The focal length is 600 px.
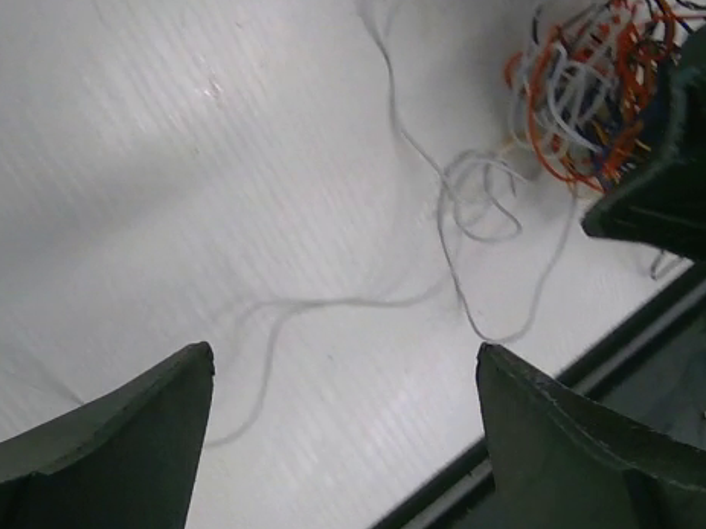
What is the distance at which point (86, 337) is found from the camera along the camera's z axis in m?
0.222

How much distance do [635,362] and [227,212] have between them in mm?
281

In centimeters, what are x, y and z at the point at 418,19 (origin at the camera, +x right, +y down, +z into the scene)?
(2.7, -10.2, 25.3)

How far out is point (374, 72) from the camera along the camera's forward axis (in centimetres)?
25.0

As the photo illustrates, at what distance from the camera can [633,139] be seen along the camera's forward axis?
10.95 inches

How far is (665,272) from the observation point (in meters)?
0.368

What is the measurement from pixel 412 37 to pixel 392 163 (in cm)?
5.3

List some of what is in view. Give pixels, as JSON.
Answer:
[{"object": "loose white wire", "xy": [334, 304]}]

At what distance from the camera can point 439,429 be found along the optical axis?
314 mm

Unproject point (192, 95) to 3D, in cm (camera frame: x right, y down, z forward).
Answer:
(-5.9, -6.2, 22.0)

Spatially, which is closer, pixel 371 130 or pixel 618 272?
pixel 371 130

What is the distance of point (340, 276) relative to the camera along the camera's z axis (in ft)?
0.871

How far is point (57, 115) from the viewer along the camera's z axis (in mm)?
202

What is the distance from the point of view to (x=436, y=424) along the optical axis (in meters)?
0.312

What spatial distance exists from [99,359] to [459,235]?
0.554ft

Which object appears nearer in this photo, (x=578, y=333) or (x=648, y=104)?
(x=648, y=104)

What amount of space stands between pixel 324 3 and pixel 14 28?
109 millimetres

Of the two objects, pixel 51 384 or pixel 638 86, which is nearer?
pixel 51 384
